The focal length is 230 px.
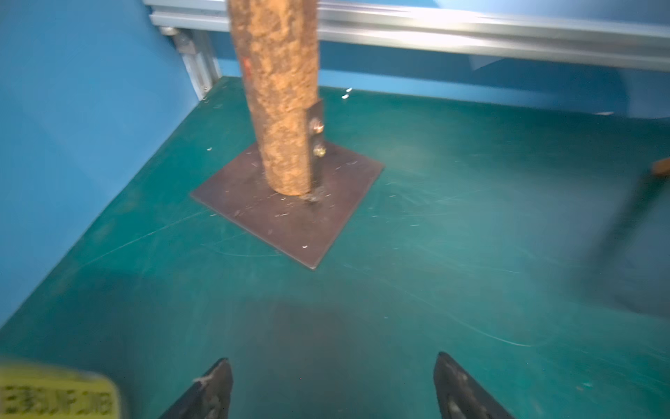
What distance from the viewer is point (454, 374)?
78 millimetres

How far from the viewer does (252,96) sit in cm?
16.2

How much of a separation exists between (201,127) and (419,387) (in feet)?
1.074

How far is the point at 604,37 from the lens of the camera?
23.7 cm

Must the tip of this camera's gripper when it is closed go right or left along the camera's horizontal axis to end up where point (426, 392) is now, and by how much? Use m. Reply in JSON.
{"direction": "right", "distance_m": 0.058}

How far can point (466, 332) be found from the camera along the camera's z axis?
0.160m

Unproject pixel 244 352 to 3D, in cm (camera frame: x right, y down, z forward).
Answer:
(-5.6, 7.8, 15.2)

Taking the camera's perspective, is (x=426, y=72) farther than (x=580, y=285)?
Yes

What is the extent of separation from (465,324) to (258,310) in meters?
0.145

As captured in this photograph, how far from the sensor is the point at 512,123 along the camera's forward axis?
296 millimetres

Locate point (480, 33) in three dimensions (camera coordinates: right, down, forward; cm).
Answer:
(16.2, -19.4, 25.5)

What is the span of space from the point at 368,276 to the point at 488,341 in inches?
3.46

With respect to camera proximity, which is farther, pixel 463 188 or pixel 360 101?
pixel 360 101

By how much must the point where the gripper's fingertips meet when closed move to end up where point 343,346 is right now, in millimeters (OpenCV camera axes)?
(8, 25, 59)

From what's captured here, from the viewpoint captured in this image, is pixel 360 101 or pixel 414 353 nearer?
pixel 414 353

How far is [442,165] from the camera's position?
250 mm

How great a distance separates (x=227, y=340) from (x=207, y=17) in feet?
1.170

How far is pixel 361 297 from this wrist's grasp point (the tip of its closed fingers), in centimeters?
8.0

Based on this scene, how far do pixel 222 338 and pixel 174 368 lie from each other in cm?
3.1

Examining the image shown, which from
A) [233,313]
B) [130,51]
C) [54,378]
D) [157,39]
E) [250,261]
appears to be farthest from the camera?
[157,39]

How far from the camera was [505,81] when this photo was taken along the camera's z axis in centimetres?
31.3

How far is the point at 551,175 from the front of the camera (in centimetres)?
24.5

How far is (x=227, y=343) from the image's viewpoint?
155 mm

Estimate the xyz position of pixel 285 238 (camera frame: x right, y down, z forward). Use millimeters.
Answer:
(-38, 12, 197)

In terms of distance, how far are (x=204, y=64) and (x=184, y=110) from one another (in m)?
0.074

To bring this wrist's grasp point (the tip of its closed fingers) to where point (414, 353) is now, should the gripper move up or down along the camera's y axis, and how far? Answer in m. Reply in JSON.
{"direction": "down", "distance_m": 0.028}

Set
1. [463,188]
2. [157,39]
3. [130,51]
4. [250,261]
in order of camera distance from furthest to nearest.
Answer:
[157,39], [130,51], [463,188], [250,261]
